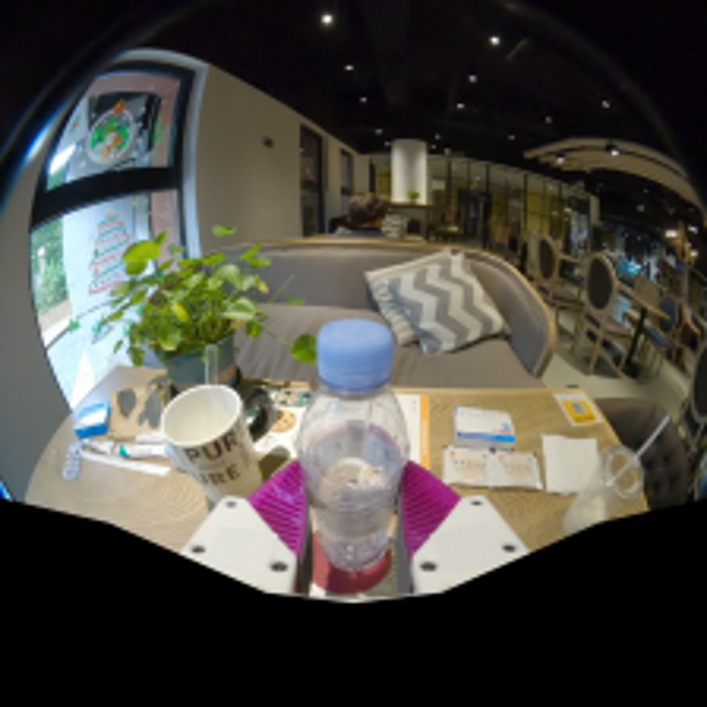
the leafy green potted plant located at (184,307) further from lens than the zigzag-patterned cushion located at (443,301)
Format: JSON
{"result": false}
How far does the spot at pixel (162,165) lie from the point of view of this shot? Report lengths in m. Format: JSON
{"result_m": 1.063}
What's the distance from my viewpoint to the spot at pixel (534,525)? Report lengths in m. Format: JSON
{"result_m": 0.226}
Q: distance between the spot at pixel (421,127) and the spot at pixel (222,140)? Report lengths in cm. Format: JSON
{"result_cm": 391.5}
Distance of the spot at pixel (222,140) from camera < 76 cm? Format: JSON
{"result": false}
